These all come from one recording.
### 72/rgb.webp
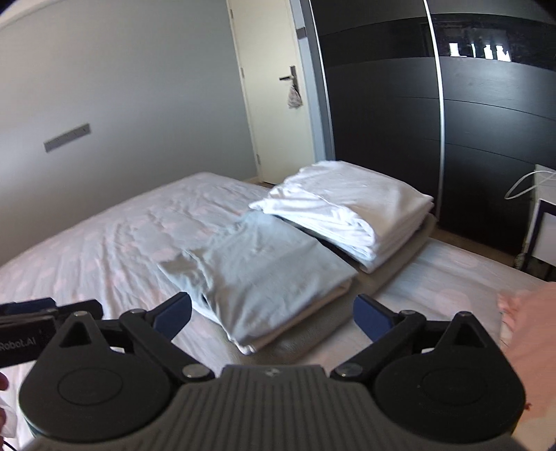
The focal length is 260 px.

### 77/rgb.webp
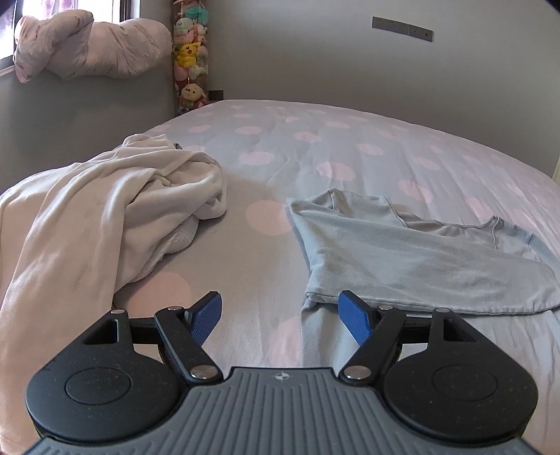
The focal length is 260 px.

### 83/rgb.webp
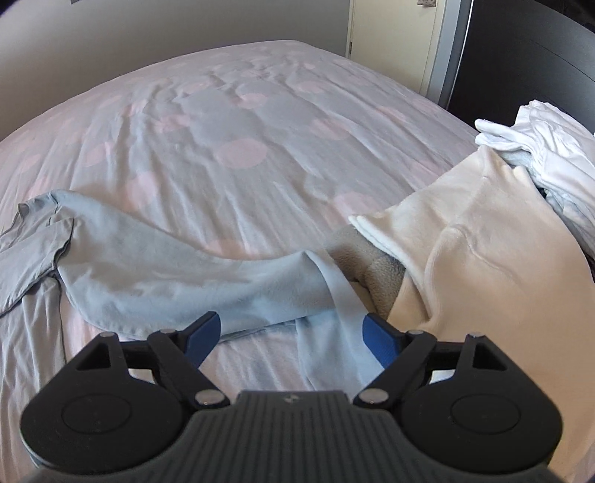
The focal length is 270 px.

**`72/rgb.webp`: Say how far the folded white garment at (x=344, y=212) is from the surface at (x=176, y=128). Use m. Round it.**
2.1 metres.

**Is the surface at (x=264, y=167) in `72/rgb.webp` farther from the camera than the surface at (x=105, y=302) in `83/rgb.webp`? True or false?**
True.

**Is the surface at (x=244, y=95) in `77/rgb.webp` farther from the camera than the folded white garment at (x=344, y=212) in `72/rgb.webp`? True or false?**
True.

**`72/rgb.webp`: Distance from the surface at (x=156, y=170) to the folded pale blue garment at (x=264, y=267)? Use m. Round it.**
2.0 metres.

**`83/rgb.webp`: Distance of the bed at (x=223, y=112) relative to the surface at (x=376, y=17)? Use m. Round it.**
1.8 metres.

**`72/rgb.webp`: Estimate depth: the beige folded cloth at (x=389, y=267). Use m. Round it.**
0.5 metres.

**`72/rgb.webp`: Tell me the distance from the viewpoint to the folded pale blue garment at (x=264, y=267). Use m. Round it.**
0.4 metres.

